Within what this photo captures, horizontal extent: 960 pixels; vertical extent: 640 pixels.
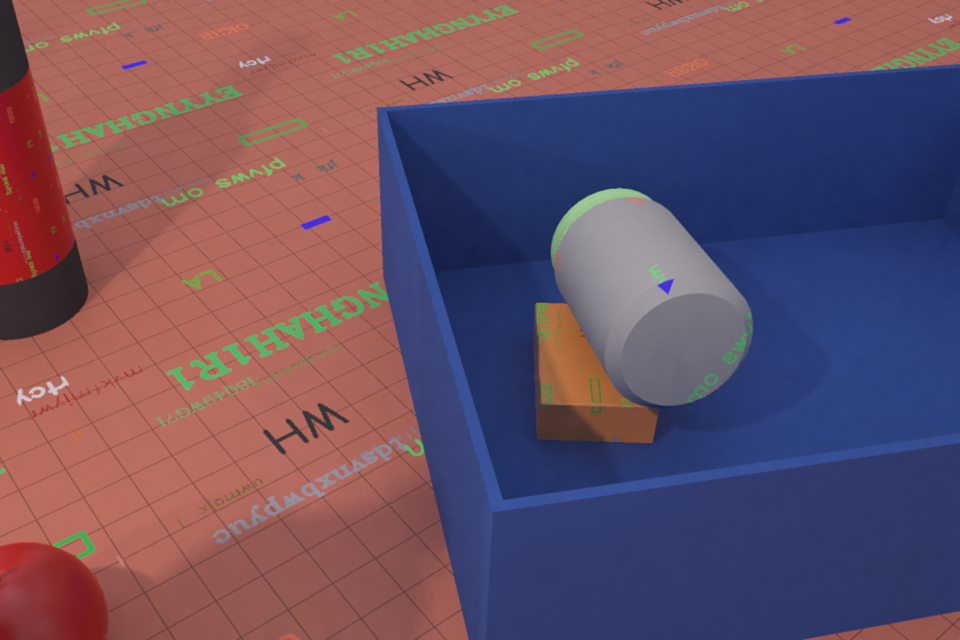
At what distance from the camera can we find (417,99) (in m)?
0.85

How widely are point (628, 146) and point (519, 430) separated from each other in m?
0.20

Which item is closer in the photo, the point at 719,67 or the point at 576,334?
the point at 576,334

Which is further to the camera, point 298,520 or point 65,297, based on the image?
point 65,297

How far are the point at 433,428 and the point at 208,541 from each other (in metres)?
0.12

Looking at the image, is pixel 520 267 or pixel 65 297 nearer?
pixel 65 297

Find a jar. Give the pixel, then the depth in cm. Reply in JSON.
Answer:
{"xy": [649, 300], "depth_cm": 47.6}

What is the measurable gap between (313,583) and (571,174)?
29.6 centimetres

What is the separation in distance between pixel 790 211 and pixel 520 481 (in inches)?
11.62

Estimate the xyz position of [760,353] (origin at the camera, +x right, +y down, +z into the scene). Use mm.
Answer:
(166, 20, 613)

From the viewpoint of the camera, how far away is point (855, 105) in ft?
2.14

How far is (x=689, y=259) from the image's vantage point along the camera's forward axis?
0.49 metres

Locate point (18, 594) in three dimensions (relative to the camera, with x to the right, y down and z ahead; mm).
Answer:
(-177, 105, 399)

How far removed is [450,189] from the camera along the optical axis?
628 millimetres

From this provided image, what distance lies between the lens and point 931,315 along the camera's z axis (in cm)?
64.6

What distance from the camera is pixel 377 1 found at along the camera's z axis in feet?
3.29

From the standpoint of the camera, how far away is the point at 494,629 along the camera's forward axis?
16.11 inches

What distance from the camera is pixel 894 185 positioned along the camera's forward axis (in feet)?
2.30
